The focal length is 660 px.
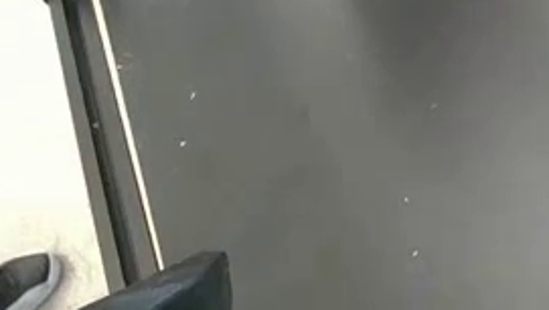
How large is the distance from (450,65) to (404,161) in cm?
4.1

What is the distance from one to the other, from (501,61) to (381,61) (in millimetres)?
45

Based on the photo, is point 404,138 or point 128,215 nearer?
point 404,138

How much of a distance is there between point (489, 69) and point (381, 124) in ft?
0.145

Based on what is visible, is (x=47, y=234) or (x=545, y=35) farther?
(x=47, y=234)

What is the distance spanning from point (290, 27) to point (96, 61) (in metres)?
0.088

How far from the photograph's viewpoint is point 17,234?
1.376 meters

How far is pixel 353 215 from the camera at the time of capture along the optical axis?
0.228 m

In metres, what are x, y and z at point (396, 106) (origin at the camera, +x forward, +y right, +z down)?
(0.238, 0.045, -0.018)

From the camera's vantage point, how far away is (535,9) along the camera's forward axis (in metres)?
0.232

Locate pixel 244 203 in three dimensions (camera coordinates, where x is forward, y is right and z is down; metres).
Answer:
(0.246, -0.010, 0.018)

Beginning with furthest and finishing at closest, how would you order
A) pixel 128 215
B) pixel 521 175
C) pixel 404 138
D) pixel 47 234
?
pixel 47 234 → pixel 128 215 → pixel 404 138 → pixel 521 175

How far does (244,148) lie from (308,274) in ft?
0.186

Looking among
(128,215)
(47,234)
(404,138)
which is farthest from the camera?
(47,234)

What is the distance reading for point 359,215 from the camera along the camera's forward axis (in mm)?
227

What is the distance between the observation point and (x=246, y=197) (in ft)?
0.809

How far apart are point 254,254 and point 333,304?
1.38 inches

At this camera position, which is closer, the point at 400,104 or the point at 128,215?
the point at 400,104

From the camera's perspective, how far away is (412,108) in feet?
0.772

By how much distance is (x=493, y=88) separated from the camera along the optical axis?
22.6 cm

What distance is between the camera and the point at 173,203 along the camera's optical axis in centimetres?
25.7

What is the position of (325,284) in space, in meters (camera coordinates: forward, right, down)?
(0.223, 0.018, 0.044)

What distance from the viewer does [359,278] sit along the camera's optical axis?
21.9 centimetres
